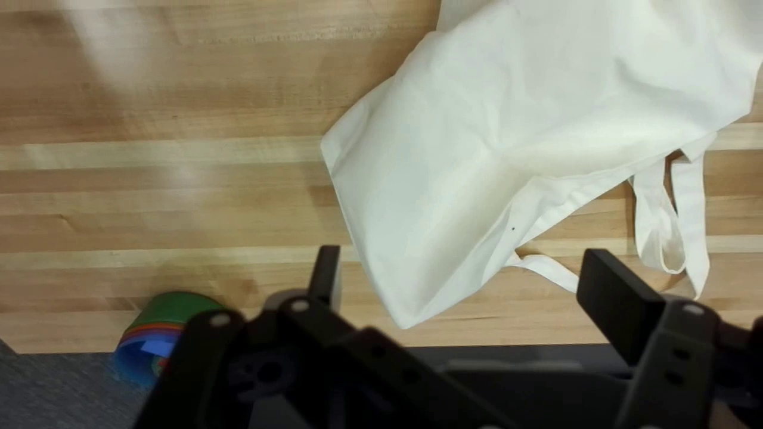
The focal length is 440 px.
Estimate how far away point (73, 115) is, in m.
0.344
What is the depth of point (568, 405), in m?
0.084
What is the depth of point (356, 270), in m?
0.471
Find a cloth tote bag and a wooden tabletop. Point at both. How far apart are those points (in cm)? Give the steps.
Cloth tote bag: at (441, 167), depth ≈ 27.0 cm
Wooden tabletop: at (167, 215), depth ≈ 41.5 cm
Difference across the image ≈ 24.2 cm
Depth difference = 41.5 − 27.0 = 14.5 cm
Distance = √(difference across the image² + depth difference²) = √(24.2² + 14.5²) = 28.2 cm
